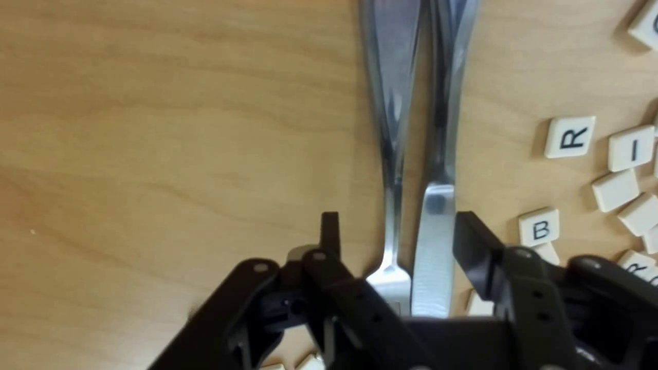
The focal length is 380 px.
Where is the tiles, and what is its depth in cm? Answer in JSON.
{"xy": [616, 190], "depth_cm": 18.5}
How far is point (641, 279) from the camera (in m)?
0.109
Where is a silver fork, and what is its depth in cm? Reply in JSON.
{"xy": [393, 154], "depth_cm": 16.4}
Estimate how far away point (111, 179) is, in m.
0.164
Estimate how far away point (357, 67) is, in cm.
15.1
